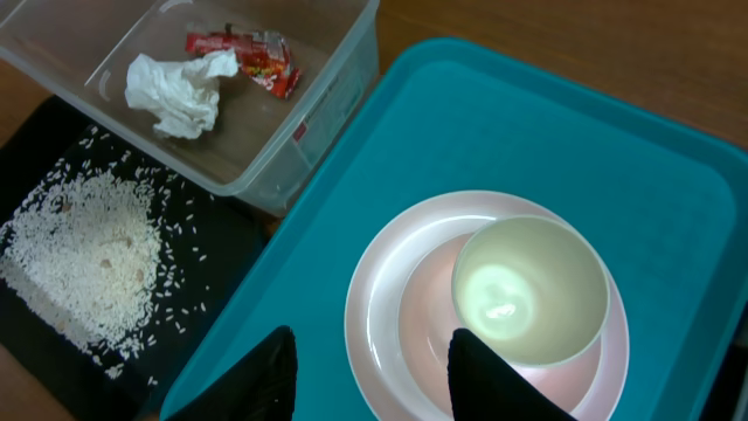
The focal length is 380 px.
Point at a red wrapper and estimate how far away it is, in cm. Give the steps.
Pixel: (261, 46)
Edge pixels: (213, 32), (299, 75)
Span in pixels = √((299 - 213)² + (75 - 32)²) = 96 px
Actual span ≈ 9.5 cm
Distance = focal length × actual span / span in pixels = 380 × 9.5 / 96 = 37.6 cm
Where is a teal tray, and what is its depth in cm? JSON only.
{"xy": [471, 123], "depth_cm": 32.9}
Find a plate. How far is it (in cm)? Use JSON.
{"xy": [395, 366], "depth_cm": 27.1}
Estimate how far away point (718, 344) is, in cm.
24.1
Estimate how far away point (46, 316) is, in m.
0.329
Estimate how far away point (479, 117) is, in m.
0.329
